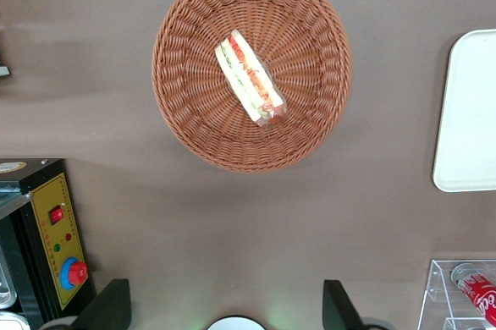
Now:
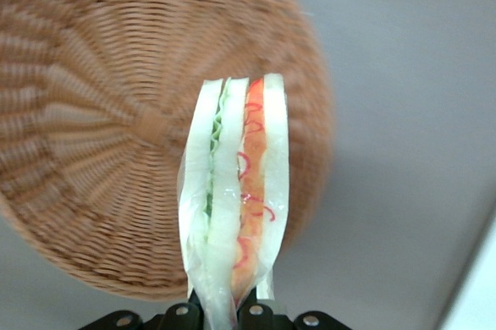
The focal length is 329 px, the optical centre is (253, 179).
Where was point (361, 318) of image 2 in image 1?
[391, 151]
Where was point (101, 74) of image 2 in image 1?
[214, 57]
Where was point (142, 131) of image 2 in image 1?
hidden
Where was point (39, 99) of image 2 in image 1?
[183, 82]
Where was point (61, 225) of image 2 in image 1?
[215, 147]
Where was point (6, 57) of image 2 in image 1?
[169, 63]
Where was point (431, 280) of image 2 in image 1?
[423, 115]
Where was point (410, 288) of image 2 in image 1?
[413, 124]
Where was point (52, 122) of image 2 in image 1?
[193, 93]
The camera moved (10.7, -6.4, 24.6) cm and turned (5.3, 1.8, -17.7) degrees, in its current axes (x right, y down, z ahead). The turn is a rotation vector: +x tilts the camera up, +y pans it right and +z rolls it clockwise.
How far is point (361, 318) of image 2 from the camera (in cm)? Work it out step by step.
Same point in image 1: (391, 151)
Lens distortion: small
Corrected for the turn = (391, 151) rotated by (-5.3, -1.8, 17.7) degrees = (377, 222)
Disparity in y = 222 - 318 = -96 px
Pixels from centre = 222 - 179 = 43 px
Depth = (focal length * move down - pixels from centre * move ahead) / disparity = (329 * (-6.4) - 43 * 24.6) / (-96) = (-2105.6 - 1057.8) / (-96) = -3163.4 / (-96) = 33.0 cm
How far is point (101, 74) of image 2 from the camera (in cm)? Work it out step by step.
Same point in image 1: (214, 57)
Lens distortion: small
Corrected for the turn = (214, 57) rotated by (-5.3, -1.8, 17.7) degrees = (238, 82)
Disparity in x = 238 - 101 = 137 px
Pixels from centre = 238 - 253 = -15 px
Depth = (focal length * move right - pixels from centre * move ahead) / disparity = (329 * 10.7 - (-15) * 24.6) / 137 = (3520.3 - (-369)) / 137 = 3889.3 / 137 = 28.4 cm
